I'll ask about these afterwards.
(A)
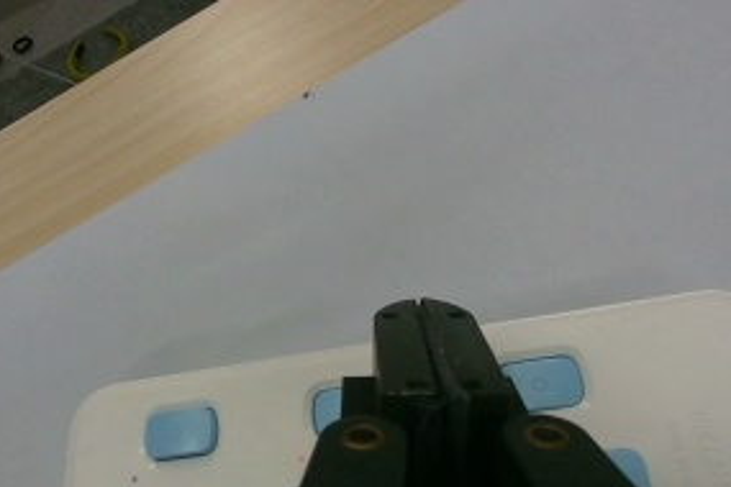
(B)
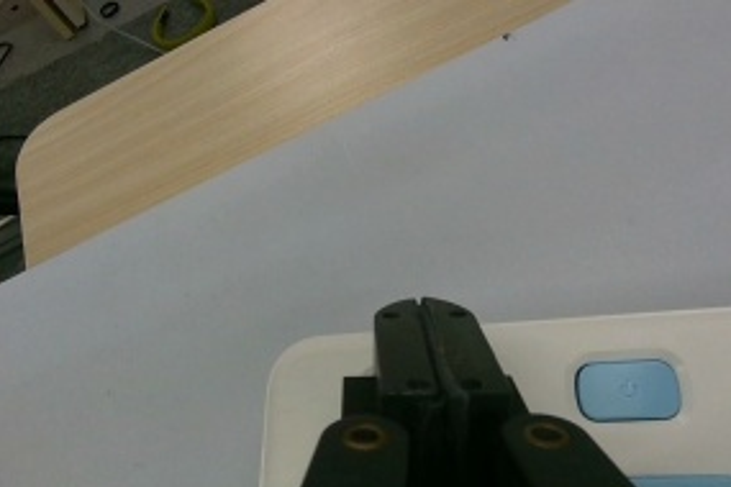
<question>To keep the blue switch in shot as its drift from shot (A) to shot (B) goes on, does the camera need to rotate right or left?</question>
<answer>right</answer>
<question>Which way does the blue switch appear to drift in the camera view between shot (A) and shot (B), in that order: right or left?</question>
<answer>right</answer>
